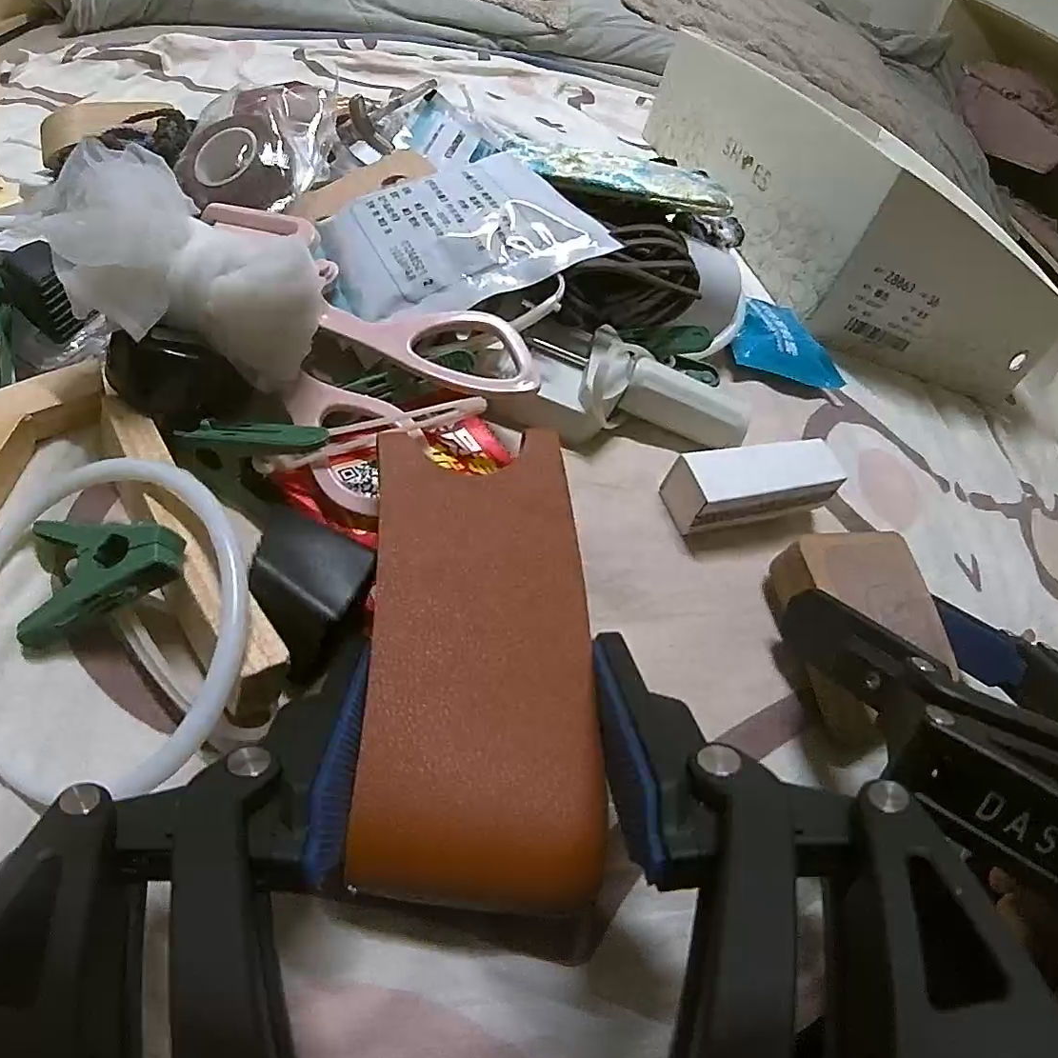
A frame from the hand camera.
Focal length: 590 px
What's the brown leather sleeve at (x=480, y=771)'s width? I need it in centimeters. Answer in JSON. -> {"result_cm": 4.1}
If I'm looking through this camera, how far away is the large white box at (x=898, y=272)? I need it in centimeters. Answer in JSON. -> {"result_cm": 23.8}
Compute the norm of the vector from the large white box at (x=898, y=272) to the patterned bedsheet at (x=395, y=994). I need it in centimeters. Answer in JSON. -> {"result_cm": 36.5}
